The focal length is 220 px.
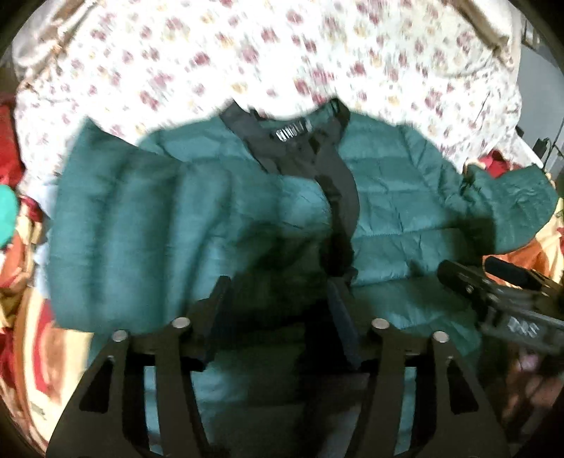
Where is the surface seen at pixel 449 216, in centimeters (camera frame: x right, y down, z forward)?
(20.5, -1.8, 20.2)

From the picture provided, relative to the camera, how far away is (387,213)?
0.216 meters

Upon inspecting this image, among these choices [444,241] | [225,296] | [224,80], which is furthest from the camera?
[224,80]

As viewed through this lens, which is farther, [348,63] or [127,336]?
[348,63]

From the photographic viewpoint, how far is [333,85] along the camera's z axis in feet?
0.906

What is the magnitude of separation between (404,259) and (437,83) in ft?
1.361

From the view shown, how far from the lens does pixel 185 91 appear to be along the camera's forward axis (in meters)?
0.260

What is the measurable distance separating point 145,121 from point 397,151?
38.0cm

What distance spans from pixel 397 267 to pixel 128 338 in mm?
211

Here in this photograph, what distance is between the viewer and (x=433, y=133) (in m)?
0.303

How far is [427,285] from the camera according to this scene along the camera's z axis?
0.556 feet

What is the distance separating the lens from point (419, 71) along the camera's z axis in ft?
0.908

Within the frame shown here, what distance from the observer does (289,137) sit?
24.3cm

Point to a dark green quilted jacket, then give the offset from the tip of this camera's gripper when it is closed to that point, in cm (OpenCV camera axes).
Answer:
[405,211], offset (14.3, -5.6, 8.5)

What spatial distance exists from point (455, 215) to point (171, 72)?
17.70 inches

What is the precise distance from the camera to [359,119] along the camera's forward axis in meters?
0.260

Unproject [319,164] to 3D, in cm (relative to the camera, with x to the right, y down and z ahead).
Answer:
(4.5, -7.6, 23.6)

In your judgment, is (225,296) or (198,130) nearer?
(225,296)
